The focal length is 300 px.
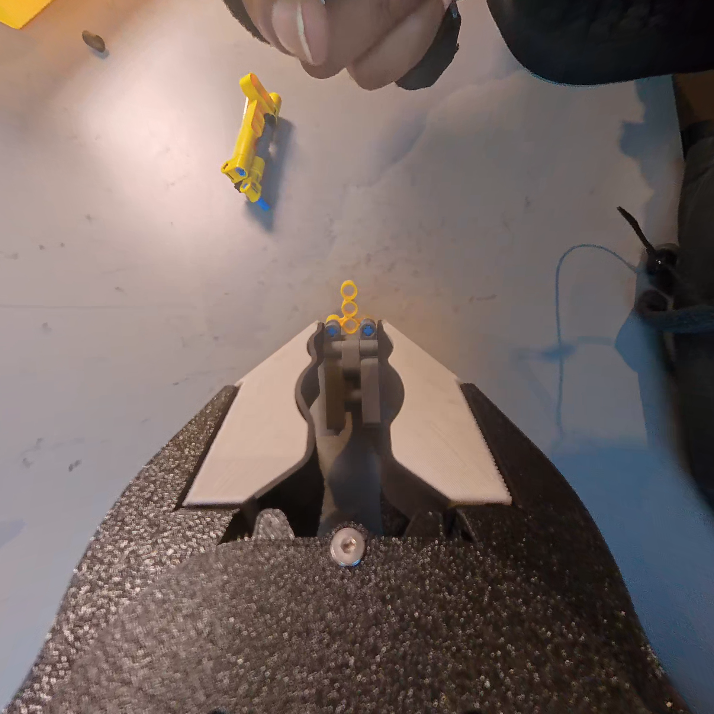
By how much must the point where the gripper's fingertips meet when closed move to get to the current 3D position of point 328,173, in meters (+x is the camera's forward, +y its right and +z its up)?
(0.026, -0.017, 0.095)

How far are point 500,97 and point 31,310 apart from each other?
30.2 centimetres

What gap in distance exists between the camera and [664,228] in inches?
7.19

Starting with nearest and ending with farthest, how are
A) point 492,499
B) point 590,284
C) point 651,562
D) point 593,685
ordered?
point 593,685
point 492,499
point 651,562
point 590,284

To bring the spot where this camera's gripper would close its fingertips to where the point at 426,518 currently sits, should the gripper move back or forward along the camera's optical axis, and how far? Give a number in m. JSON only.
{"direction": "back", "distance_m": 0.093}

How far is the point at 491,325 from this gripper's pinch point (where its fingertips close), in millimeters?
74

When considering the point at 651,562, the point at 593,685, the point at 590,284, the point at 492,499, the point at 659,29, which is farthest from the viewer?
the point at 659,29

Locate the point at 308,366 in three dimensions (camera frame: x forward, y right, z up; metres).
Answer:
(0.103, -0.017, -0.003)

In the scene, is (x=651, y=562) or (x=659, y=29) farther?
(x=659, y=29)

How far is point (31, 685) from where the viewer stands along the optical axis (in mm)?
42

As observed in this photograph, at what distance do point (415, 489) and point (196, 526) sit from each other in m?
0.046

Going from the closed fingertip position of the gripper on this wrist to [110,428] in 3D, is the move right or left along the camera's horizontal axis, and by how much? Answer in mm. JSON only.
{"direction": "left", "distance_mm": 115}

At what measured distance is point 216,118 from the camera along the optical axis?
0.596ft

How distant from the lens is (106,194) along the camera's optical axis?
0.166 m

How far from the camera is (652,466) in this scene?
15.0cm

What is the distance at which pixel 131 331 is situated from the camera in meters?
0.151

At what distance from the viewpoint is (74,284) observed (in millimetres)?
154

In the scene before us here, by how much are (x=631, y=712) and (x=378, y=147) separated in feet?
0.748

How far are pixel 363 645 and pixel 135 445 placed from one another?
14.2 centimetres

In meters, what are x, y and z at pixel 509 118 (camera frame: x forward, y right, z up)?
(0.195, 0.099, 0.155)

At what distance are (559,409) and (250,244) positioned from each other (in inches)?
7.32

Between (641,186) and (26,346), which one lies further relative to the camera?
(641,186)

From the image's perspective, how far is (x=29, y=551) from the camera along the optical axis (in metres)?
0.127

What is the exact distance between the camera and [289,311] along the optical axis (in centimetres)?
15.8

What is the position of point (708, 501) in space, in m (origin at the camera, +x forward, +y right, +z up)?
(0.144, 0.169, -0.070)

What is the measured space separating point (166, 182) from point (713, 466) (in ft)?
0.994

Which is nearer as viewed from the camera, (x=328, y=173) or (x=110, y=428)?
(x=110, y=428)
